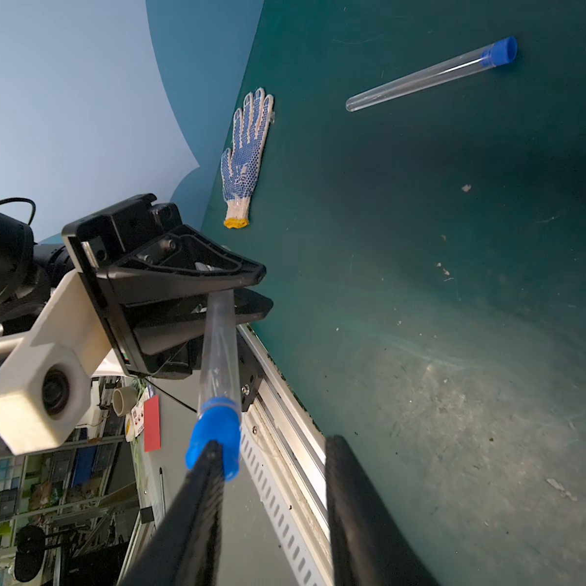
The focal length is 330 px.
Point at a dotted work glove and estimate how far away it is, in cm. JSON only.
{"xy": [242, 157], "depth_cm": 55.8}
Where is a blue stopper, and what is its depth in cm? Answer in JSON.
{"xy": [219, 422], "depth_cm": 10.3}
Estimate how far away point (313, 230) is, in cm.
39.3
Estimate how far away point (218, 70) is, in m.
0.58
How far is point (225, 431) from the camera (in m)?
0.10
